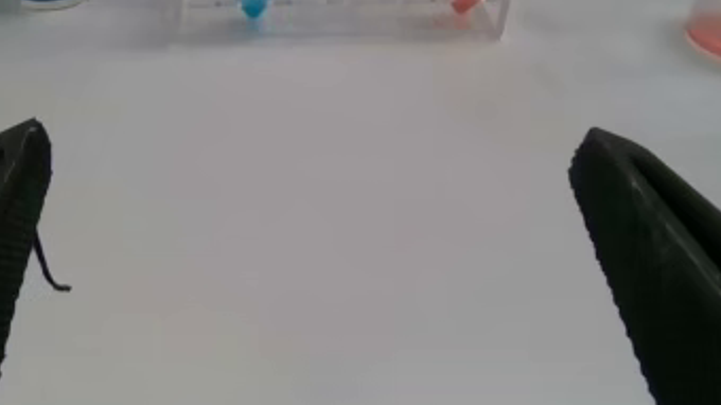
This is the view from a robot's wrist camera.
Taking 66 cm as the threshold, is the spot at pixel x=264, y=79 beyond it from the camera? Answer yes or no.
no
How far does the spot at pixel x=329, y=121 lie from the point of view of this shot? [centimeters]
about 40.8 cm
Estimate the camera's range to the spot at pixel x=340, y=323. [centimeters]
about 30.6 cm
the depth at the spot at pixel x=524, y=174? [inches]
about 15.3 in
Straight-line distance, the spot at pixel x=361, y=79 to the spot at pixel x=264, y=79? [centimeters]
about 6.2 cm
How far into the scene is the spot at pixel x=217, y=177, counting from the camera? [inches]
about 14.4 in
